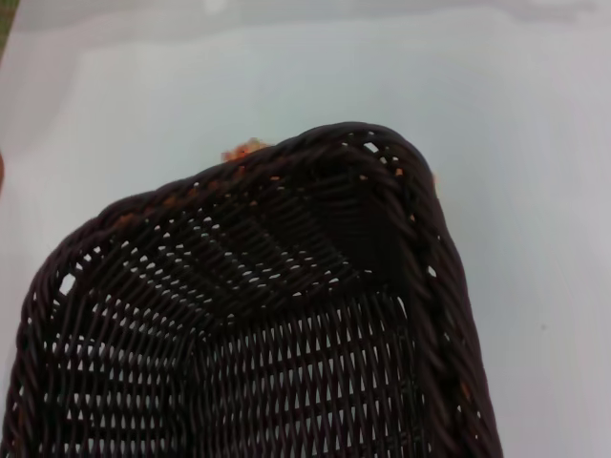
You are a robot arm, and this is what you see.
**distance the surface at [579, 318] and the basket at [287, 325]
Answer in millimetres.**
179 mm.

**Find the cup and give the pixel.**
No cup visible.

